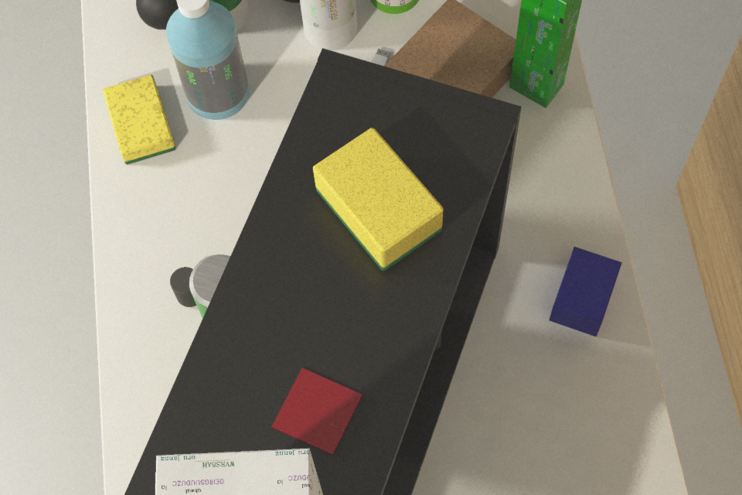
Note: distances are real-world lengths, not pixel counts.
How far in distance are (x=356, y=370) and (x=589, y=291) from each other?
1.182 ft

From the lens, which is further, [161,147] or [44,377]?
[44,377]

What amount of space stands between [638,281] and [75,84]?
3.600 feet

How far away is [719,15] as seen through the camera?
7.584 ft

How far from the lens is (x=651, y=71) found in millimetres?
2265

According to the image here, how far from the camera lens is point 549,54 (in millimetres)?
1232

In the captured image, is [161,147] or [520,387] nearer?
[520,387]

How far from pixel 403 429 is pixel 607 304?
14.43 inches

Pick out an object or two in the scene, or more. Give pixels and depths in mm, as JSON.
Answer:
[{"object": "bottle", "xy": [208, 58], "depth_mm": 1219}, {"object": "cylinder", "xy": [182, 286], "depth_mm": 1207}]

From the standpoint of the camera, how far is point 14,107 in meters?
2.275

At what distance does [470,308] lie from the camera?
1.216 meters

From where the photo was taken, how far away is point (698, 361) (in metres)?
2.033

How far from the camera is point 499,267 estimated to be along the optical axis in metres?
1.246

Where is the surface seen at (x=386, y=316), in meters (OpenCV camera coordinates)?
(0.012, 0.052, 0.925)

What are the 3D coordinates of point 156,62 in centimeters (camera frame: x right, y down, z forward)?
(-23.9, -20.7, 136.1)

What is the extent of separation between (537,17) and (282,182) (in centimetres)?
36.3

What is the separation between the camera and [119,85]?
1.320m

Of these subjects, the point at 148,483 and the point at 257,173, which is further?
the point at 257,173
